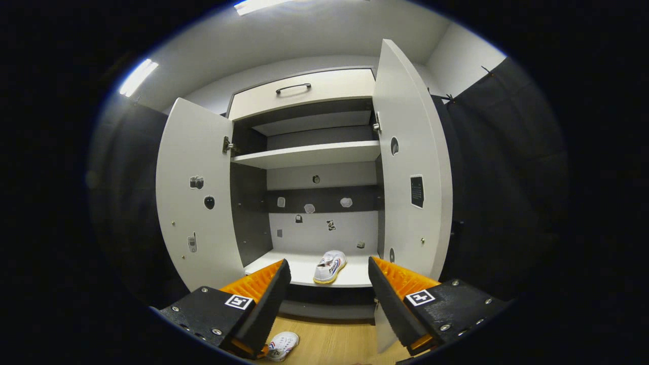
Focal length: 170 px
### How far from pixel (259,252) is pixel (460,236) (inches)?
42 inches

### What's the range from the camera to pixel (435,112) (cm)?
12 centimetres

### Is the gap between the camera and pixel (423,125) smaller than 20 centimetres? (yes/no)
Yes

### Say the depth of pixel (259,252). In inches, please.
24 inches

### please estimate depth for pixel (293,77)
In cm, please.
43 centimetres

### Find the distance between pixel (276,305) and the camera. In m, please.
0.08 metres

